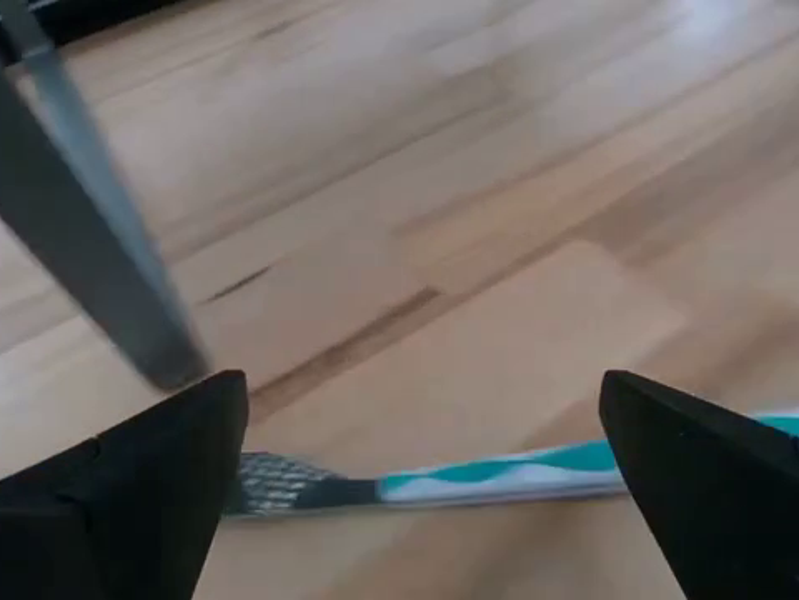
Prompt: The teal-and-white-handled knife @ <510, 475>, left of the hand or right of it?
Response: right

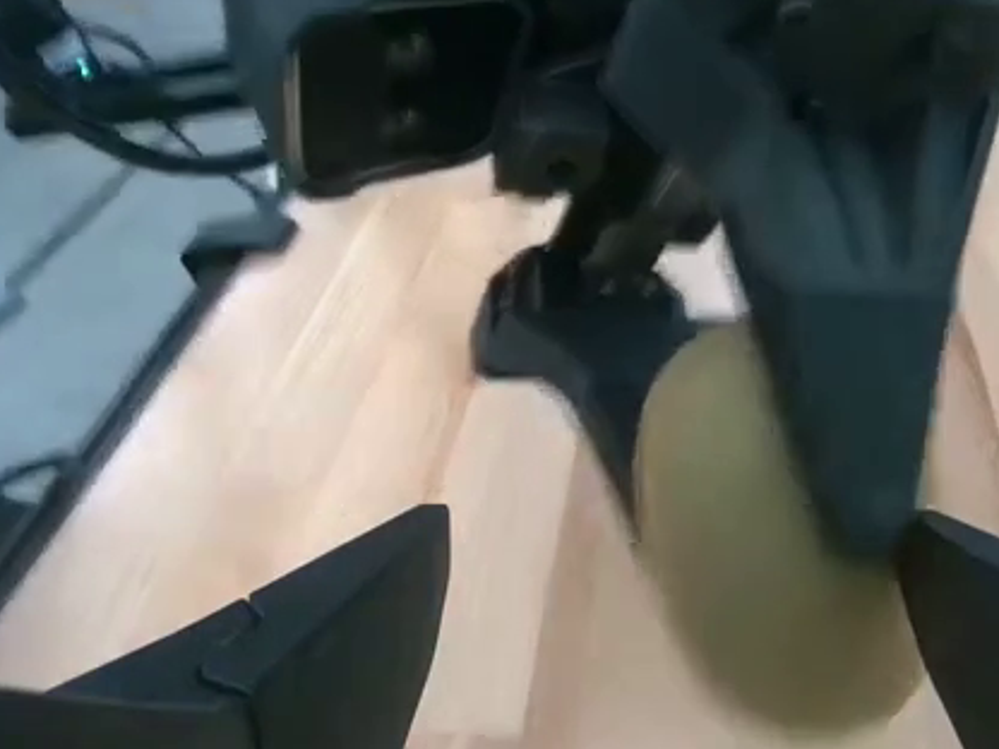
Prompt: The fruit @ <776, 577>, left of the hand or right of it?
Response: right

